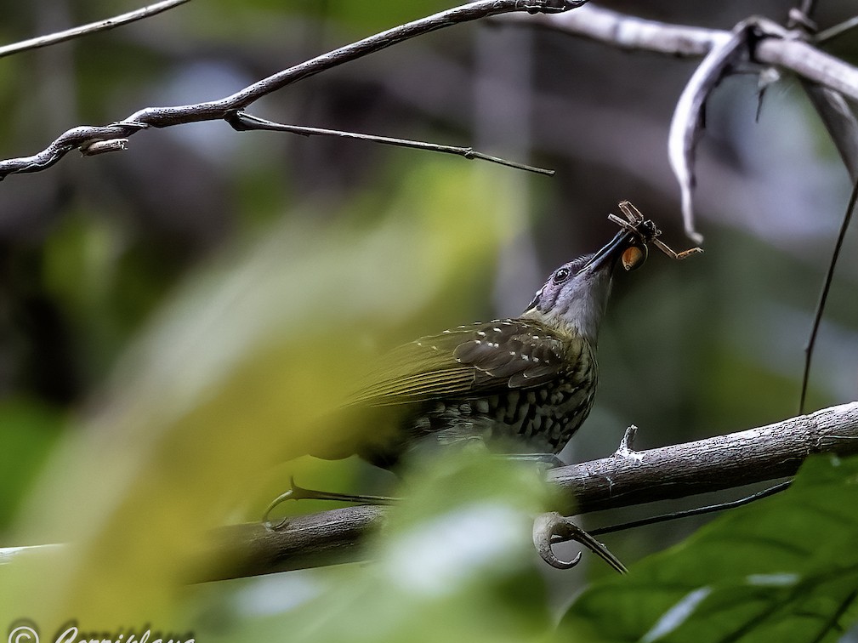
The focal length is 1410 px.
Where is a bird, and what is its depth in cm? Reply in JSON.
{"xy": [490, 376], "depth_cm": 53.3}
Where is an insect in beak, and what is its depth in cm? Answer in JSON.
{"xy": [643, 236], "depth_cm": 50.5}
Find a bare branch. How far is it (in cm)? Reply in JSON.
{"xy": [440, 148], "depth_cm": 42.9}
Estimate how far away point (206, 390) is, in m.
0.298
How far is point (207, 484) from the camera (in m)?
0.299
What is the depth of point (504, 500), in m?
0.326
